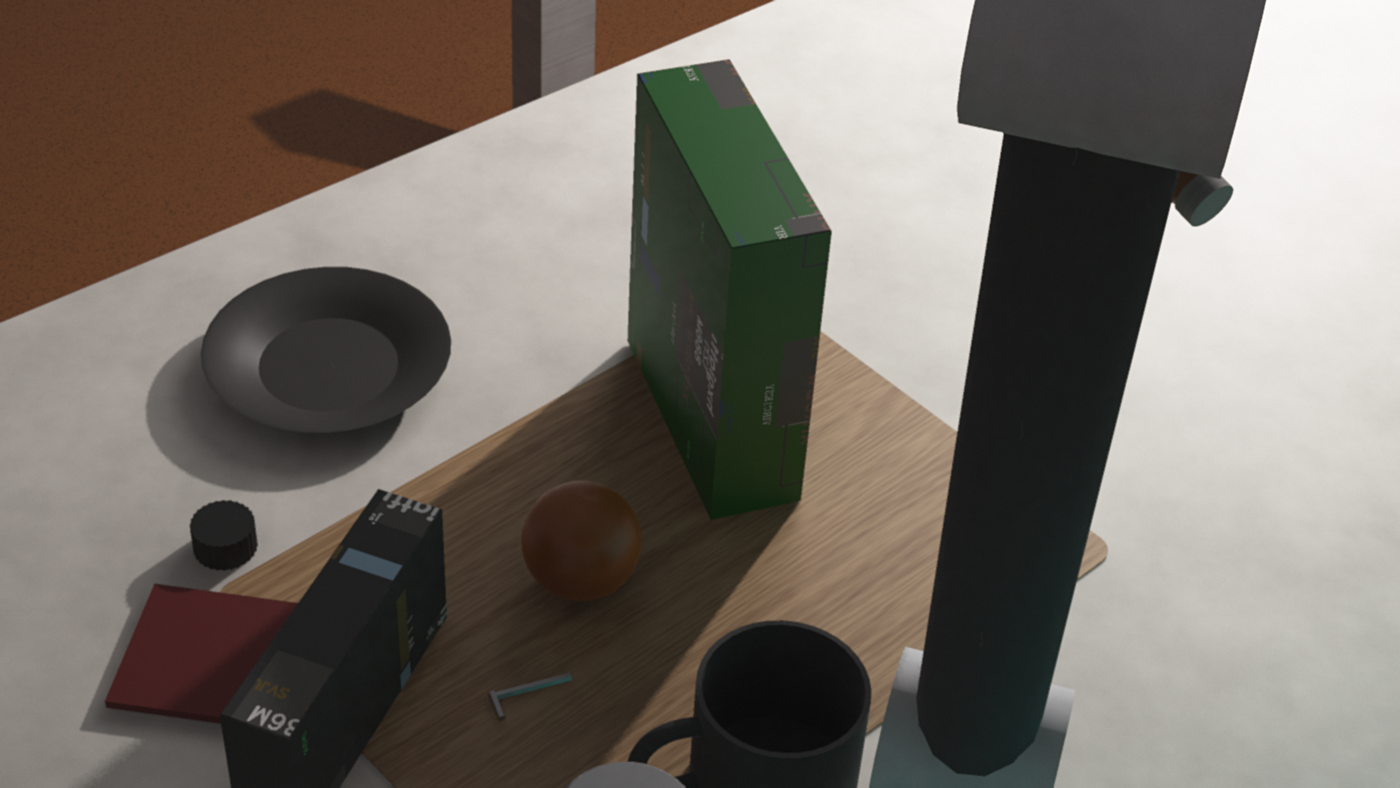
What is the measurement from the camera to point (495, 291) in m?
1.434

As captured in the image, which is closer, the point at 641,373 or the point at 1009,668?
the point at 1009,668

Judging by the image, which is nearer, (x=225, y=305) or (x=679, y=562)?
(x=679, y=562)

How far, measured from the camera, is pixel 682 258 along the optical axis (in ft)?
4.082

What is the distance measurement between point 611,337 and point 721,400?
19.7cm

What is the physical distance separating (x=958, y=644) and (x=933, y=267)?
0.600 metres

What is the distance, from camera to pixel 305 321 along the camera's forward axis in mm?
1398

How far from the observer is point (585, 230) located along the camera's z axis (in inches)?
58.43

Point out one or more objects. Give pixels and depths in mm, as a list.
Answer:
- cap (223, 535): 1241 mm
- hex key (522, 690): 1190 mm

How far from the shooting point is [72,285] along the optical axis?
2.625 meters

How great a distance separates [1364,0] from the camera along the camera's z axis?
173.8 centimetres

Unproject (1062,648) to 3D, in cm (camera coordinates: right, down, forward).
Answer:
(20.2, 14.2, 123.7)

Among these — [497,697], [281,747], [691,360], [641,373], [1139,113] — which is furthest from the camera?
[641,373]

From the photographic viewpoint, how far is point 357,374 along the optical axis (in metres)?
1.365

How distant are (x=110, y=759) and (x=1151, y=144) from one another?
2.358 feet

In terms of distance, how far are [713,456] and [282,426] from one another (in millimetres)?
259

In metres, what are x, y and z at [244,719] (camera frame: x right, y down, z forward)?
(-0.218, 0.156, 1.062)

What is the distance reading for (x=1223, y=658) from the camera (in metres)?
1.238
